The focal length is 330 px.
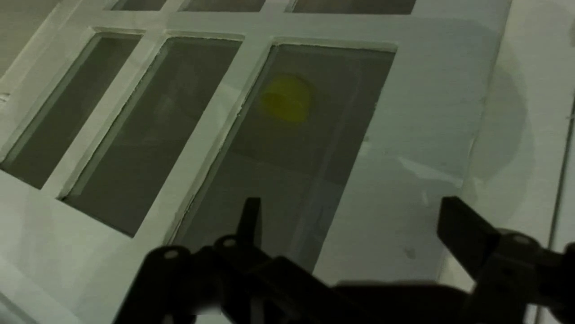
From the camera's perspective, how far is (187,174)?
0.784 feet

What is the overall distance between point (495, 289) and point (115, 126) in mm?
315

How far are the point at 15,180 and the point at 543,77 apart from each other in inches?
16.97

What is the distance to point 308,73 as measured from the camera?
25.8 centimetres

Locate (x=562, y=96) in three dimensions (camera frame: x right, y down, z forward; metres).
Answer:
(0.161, -0.040, 0.195)

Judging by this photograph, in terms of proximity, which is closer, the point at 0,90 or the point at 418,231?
the point at 418,231

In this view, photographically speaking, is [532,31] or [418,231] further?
[532,31]

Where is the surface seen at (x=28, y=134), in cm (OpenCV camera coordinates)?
(-27.8, -3.2, 35.2)

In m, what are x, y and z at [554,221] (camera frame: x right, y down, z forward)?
(0.137, 0.029, 0.170)

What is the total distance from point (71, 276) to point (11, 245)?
0.082 meters

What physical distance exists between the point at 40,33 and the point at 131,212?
0.331 meters

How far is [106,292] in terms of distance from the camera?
0.218m

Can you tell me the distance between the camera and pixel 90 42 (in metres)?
0.391

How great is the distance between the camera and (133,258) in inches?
8.74

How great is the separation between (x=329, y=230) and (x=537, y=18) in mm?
199

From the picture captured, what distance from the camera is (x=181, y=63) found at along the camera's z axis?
1.040 ft

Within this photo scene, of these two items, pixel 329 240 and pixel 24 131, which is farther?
pixel 24 131

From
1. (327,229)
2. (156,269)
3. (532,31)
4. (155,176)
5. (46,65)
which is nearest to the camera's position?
(156,269)

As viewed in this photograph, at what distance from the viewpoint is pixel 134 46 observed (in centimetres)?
35.5

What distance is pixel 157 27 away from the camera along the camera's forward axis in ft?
1.121

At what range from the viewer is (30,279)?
24.6 cm

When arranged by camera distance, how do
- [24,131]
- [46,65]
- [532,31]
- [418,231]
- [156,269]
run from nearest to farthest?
[156,269] < [418,231] < [532,31] < [24,131] < [46,65]

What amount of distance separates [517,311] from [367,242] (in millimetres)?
101
